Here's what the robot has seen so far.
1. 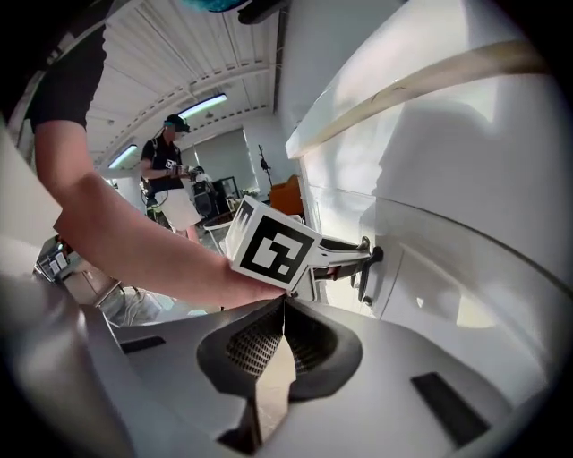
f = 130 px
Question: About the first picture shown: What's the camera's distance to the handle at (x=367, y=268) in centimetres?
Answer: 17 cm

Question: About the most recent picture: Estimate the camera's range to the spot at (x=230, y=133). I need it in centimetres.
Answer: 325 cm

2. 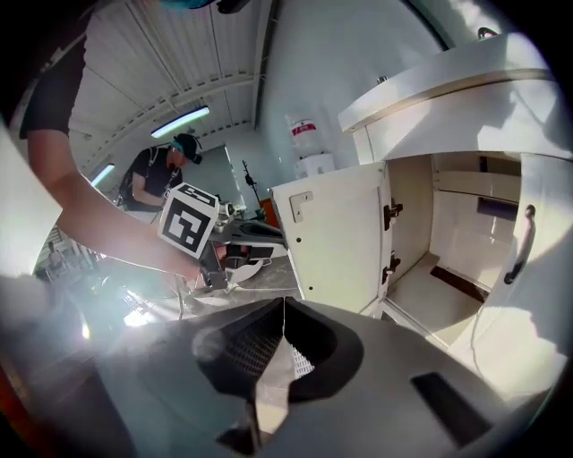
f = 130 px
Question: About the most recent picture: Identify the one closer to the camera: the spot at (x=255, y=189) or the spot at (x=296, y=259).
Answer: the spot at (x=296, y=259)

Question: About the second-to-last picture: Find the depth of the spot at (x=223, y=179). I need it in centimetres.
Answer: 309 cm

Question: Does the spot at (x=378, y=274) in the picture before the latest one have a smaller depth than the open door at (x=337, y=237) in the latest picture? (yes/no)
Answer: yes

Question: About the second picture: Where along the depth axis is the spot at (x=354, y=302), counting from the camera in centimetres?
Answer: 31 cm

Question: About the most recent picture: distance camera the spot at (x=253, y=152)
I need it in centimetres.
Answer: 330 cm

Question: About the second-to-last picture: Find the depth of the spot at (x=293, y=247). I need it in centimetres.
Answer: 12 cm

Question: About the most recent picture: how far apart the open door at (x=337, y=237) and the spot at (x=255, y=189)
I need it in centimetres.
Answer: 359 cm

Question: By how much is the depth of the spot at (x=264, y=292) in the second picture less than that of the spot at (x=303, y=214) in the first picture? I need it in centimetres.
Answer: 99 cm

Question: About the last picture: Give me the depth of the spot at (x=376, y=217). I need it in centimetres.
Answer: 27 cm

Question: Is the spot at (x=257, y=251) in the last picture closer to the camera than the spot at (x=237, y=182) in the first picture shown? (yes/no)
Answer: yes

